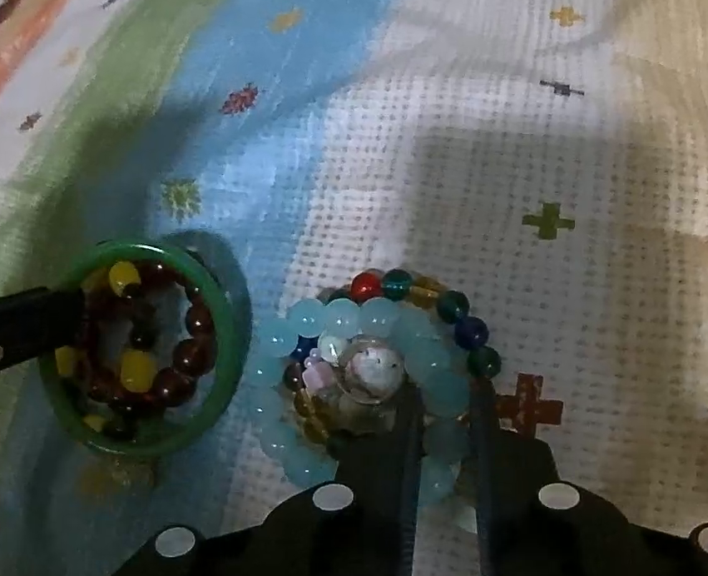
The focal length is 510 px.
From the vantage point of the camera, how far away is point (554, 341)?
0.443ft

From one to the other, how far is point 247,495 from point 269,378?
38mm

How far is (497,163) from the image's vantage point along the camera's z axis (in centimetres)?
16.1

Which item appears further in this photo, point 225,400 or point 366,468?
point 225,400

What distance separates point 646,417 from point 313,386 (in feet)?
0.313

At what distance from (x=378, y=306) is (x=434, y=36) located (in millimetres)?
126

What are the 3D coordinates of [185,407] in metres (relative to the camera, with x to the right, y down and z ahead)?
(-0.059, 0.040, 0.167)

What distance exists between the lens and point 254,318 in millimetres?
170

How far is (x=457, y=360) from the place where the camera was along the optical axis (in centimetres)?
13.7

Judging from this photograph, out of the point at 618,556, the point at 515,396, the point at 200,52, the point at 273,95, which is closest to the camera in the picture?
the point at 618,556

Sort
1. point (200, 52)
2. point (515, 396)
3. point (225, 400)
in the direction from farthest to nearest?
1. point (200, 52)
2. point (225, 400)
3. point (515, 396)

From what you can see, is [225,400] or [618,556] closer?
[618,556]

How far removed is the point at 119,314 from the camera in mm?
193

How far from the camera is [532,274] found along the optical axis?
0.144 meters

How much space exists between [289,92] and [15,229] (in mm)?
171

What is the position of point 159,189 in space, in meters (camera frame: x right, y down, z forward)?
(-0.087, -0.042, 0.211)

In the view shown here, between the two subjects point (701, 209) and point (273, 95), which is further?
point (273, 95)

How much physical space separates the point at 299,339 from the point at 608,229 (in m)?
0.101

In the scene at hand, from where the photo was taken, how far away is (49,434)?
0.180 meters

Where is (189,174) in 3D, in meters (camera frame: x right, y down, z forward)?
(-0.072, -0.047, 0.208)

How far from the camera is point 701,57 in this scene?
0.509ft

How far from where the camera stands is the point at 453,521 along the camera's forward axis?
0.410 feet

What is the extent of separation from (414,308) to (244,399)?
6.2cm
